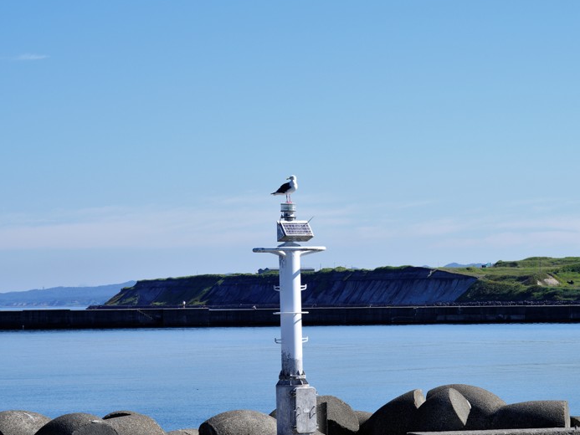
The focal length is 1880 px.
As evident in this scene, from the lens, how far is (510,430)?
14528 millimetres

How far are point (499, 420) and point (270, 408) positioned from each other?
123 ft

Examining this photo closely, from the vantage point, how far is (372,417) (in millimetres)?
19593

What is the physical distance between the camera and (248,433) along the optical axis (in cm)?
1732

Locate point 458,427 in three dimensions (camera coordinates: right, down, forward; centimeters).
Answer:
(157, 196, 1751)

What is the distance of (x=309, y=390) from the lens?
13189 millimetres

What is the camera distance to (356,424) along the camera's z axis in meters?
20.0

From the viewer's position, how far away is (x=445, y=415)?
17.7 metres

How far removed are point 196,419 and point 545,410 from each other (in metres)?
33.3

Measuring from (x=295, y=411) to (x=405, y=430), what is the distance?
5580 millimetres

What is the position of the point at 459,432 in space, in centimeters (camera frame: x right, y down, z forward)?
(126, 160, 1397)

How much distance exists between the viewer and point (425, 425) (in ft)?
59.0

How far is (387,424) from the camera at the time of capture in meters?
19.1

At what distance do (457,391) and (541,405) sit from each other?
2332 mm

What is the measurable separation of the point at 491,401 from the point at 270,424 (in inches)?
95.2

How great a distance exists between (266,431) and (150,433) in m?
1.10

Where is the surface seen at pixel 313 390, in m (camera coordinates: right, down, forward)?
(0.16, 1.20, 13.05)

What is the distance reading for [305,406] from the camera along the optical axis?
13225mm
